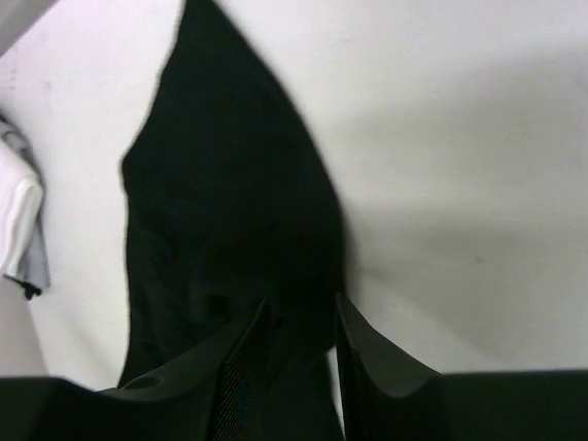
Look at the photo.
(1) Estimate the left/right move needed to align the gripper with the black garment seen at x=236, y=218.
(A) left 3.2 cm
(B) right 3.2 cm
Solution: (A)
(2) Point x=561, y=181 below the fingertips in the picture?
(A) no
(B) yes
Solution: (A)
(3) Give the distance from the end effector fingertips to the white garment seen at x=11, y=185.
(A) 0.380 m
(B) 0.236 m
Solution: (A)
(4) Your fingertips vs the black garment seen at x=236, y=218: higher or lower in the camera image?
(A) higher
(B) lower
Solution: (B)
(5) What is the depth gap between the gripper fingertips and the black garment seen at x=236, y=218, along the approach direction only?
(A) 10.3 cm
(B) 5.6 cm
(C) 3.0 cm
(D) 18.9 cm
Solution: (B)
